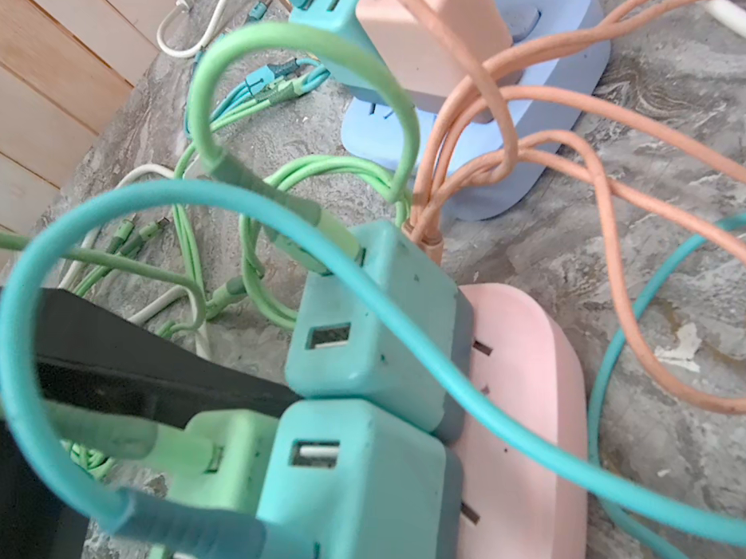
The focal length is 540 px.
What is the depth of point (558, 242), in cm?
19.0
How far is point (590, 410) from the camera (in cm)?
15.8
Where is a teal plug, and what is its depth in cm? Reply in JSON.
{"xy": [367, 482], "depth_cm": 10.1}
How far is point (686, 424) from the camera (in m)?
0.144
